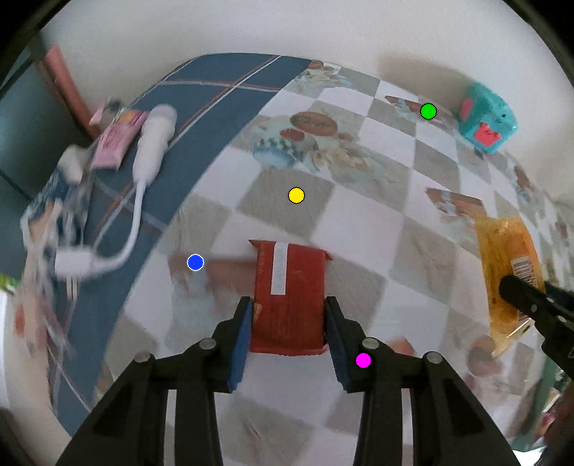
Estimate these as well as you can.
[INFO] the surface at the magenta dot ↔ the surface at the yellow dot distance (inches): 5.5
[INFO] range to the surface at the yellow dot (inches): 7.1
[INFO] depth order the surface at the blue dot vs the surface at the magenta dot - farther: surface at the blue dot
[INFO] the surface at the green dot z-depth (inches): 9.3
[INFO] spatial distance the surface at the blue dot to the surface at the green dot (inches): 14.6
